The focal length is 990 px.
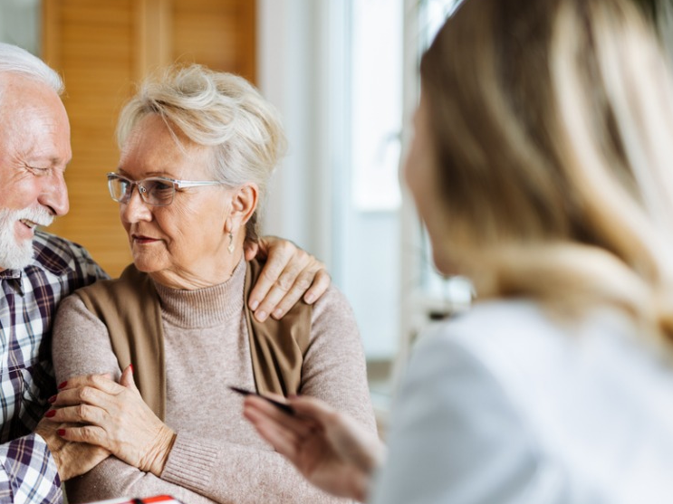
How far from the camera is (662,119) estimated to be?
0.82 meters

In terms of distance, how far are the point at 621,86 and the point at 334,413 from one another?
457mm

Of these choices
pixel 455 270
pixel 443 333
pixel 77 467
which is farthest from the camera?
pixel 77 467

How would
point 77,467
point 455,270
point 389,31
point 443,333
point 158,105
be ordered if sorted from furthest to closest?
point 389,31 → point 158,105 → point 77,467 → point 455,270 → point 443,333

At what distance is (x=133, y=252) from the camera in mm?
1768

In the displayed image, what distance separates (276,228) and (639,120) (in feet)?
15.4

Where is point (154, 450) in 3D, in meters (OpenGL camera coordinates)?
(-0.28, -0.30, -1.49)

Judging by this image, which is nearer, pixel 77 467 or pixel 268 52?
pixel 77 467

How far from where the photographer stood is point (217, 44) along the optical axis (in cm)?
547

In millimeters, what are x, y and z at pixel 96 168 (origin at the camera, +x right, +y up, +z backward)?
(-1262, 438, -5149)

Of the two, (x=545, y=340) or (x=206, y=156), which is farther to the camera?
(x=206, y=156)

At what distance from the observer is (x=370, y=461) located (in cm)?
104

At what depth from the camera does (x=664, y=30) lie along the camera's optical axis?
3.02m

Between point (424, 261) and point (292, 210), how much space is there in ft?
3.62

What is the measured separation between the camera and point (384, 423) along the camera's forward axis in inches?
192

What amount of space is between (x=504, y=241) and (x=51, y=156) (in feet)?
3.67

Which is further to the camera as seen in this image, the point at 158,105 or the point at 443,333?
the point at 158,105

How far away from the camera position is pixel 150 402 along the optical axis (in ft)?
5.48

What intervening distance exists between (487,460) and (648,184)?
26 cm

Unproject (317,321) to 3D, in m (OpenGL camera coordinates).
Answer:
(-0.03, -0.12, -1.77)

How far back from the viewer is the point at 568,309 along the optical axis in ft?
2.43

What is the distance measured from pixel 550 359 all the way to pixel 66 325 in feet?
3.68

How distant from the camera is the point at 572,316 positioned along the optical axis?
738 mm
